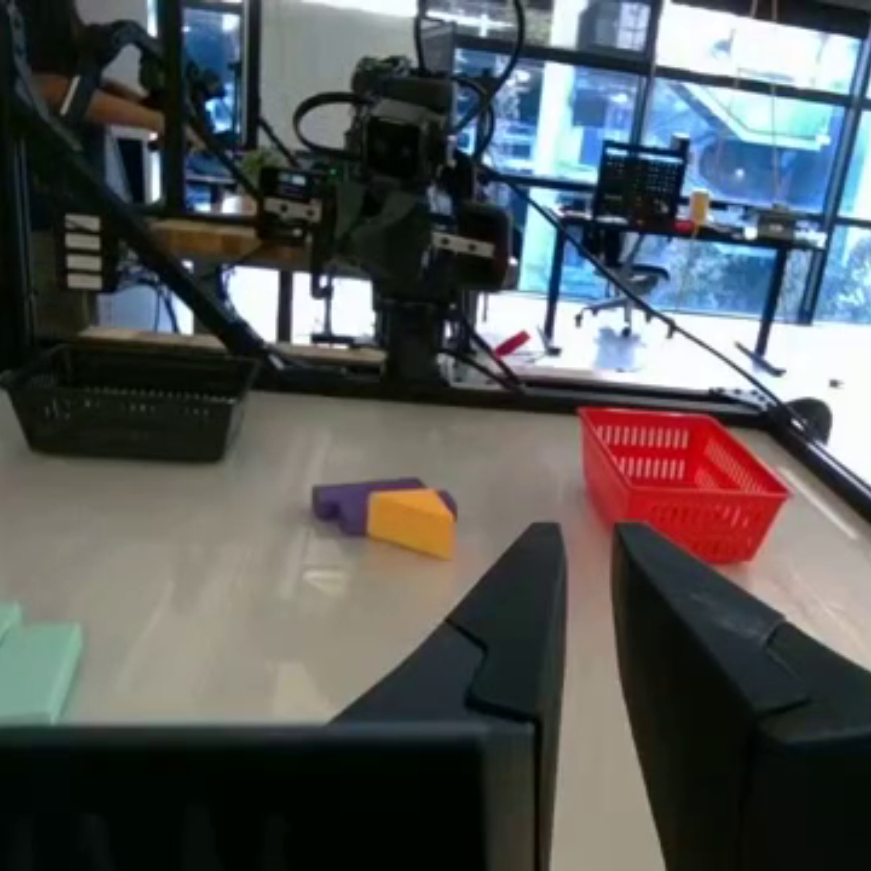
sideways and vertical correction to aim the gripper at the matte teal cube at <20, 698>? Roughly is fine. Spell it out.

Left by twenty-one centimetres, down by fifteen centimetres

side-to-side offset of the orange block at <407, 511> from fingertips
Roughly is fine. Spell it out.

Left by nine centimetres

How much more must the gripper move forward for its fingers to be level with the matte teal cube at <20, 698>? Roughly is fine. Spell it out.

Fifteen centimetres

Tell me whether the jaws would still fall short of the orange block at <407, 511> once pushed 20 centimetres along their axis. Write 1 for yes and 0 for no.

1

